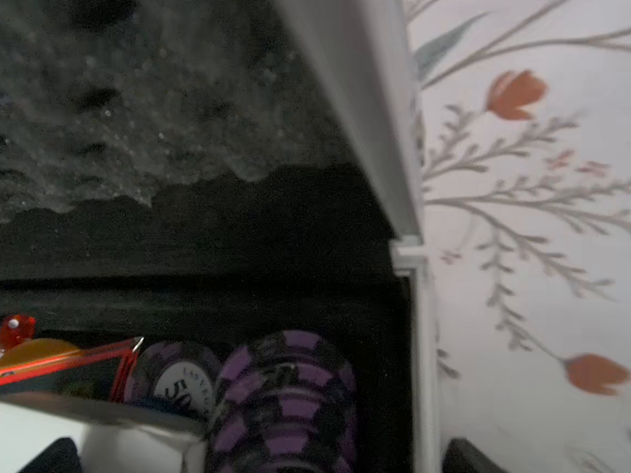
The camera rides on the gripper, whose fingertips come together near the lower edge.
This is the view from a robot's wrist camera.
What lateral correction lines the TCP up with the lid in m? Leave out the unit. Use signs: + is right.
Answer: -0.033
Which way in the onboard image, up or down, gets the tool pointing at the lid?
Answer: up
